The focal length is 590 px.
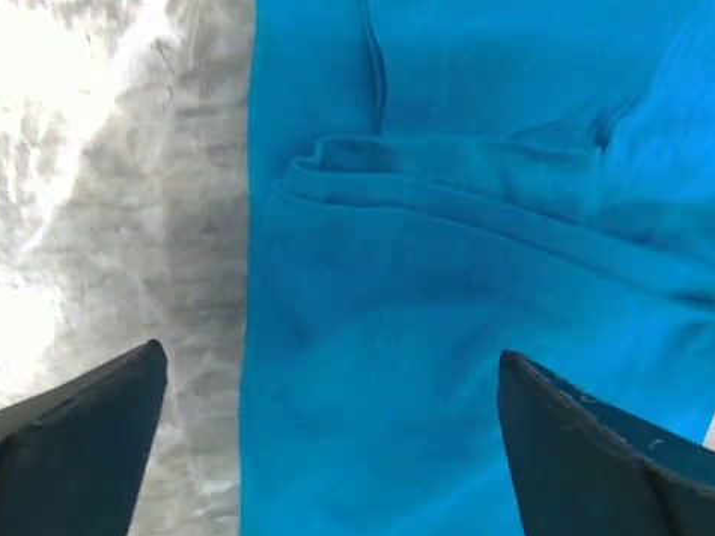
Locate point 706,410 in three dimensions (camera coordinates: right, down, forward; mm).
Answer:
(159, 65, 264)

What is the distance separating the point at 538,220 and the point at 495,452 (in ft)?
0.30

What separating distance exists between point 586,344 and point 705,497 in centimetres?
17.8

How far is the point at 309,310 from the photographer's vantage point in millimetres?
193

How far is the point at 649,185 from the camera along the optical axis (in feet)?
0.73

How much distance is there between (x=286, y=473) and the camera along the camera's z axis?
0.21 meters

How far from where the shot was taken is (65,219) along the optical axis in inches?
6.72

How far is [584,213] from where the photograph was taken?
21.6cm

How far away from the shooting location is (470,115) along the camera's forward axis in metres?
0.19

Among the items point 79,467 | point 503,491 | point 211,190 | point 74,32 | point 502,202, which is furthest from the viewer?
point 503,491

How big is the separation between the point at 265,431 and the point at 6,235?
10.2 centimetres

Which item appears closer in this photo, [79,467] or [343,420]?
[79,467]

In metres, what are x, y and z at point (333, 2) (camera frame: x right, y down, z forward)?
(-0.007, -0.077, 0.174)

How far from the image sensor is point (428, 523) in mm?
227

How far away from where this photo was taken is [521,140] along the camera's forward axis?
0.652 feet

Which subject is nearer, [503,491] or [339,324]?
[339,324]

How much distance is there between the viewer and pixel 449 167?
0.637 ft

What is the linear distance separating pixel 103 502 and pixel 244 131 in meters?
0.11

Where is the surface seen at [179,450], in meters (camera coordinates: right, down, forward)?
(-0.062, 0.064, 0.202)

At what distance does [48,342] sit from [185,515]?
0.08 meters

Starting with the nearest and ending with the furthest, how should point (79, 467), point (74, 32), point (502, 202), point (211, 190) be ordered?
1. point (79, 467)
2. point (74, 32)
3. point (211, 190)
4. point (502, 202)

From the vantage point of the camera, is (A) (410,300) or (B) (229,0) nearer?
(B) (229,0)

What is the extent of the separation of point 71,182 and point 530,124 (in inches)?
5.73
